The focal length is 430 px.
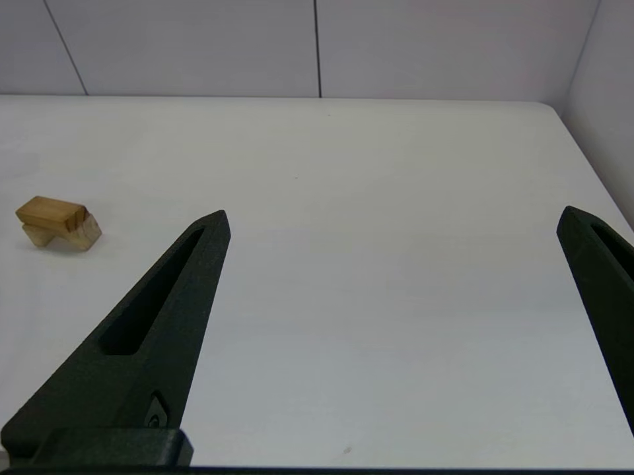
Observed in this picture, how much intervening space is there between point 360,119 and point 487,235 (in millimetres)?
301

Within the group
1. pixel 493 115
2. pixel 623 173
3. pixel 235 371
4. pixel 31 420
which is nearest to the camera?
pixel 31 420

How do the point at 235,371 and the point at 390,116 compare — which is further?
the point at 390,116

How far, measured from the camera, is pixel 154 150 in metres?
0.611

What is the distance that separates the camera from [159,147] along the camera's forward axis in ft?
2.023

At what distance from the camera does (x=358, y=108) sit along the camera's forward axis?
68.1cm

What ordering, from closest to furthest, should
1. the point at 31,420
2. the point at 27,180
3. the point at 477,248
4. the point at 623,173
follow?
the point at 31,420 < the point at 477,248 < the point at 623,173 < the point at 27,180

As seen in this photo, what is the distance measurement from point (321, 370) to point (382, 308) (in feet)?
0.260

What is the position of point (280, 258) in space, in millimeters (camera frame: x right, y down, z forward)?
(-35, 21, 430)

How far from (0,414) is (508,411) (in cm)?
36.6

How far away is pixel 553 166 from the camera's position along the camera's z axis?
53.0 cm

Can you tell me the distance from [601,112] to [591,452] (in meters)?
0.452

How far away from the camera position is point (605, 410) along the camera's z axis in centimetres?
28.9

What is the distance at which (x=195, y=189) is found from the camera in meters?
0.532

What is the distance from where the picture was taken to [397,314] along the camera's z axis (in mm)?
368

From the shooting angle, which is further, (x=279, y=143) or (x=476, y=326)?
(x=279, y=143)

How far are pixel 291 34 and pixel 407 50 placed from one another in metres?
0.170

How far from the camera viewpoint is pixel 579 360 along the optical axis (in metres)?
0.319

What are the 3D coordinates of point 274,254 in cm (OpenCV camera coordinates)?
(-4.2, 1.7, 43.5)

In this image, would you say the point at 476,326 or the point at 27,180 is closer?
the point at 476,326

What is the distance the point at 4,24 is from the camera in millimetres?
671

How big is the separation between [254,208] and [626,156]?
44.3cm

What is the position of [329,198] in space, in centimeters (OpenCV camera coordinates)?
(1.6, -4.6, 50.3)
